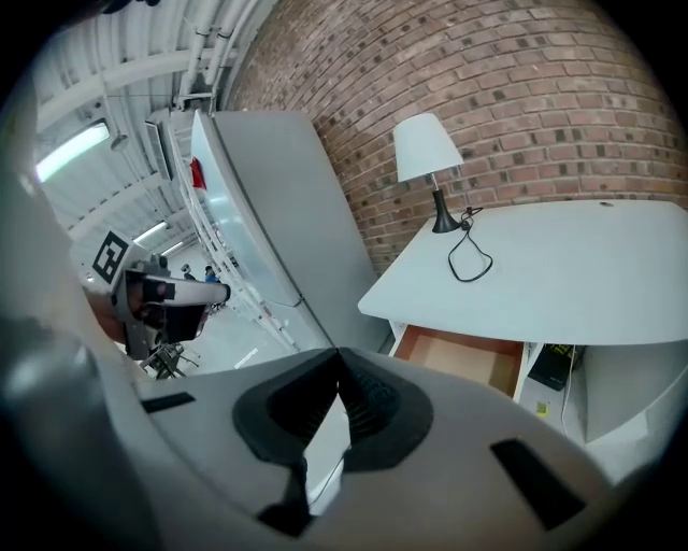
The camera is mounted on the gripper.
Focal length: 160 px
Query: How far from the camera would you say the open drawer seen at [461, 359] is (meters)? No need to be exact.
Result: 0.34 meters, roughly.
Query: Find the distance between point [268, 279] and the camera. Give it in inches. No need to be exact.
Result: Point [268, 279] sits about 25 inches away.
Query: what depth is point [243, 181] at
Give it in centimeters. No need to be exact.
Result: 47 centimeters, roughly.
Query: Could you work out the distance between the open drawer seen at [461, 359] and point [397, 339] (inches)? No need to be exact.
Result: Around 7 inches.
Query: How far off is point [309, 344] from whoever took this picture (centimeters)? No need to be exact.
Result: Roughly 85 centimeters from the viewpoint.
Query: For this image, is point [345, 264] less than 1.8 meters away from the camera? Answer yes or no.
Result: Yes.
